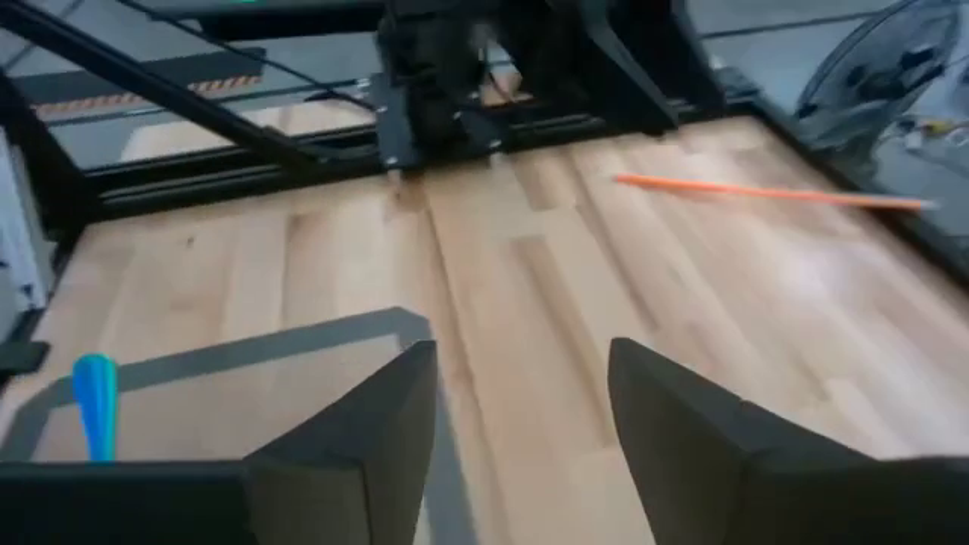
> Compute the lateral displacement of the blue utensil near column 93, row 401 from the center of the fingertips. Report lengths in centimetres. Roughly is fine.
20 cm to the left
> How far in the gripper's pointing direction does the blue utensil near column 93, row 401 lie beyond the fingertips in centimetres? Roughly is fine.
10 cm
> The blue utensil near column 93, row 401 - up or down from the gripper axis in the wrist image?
down
